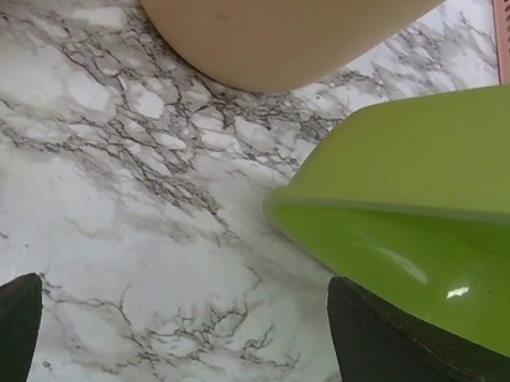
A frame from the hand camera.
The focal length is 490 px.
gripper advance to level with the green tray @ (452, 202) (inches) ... 1.6
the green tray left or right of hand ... right
